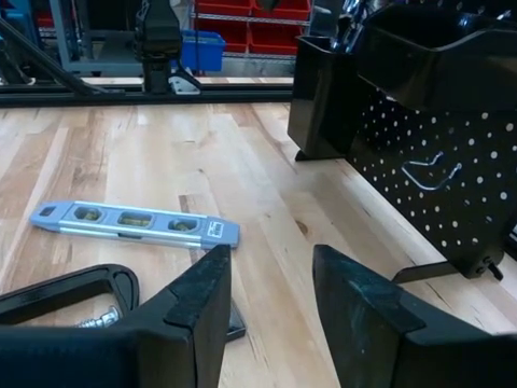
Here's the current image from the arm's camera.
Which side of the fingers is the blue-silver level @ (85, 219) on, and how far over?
Left by 7.1 in.

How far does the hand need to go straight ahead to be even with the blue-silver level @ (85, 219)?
9.8 in.

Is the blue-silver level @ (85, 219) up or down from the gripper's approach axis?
Down.

